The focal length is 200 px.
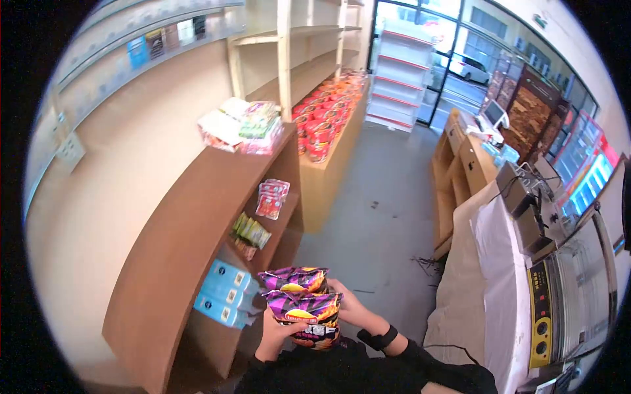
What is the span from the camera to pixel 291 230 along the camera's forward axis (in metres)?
1.361

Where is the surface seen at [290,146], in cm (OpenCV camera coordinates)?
(-19.2, -28.7, 93.6)

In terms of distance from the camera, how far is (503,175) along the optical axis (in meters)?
0.752

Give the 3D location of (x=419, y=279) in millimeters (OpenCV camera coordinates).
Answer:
(713, 591, 1416)

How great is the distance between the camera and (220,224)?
1.690 feet

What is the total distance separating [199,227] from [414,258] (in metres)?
1.496

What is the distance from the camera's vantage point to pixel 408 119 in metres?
2.534

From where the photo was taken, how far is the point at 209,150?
712 mm

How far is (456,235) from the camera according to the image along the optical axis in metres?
1.126

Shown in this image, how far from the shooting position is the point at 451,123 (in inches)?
60.24

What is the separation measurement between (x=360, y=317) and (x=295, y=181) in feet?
2.999

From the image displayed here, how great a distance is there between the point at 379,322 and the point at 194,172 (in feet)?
2.490

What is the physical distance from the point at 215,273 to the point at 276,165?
0.641 meters

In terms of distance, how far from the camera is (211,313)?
64.6 centimetres

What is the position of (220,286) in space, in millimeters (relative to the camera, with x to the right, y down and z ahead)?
(-467, 346, 724)

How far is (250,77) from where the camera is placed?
908mm

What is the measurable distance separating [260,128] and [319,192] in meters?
0.650
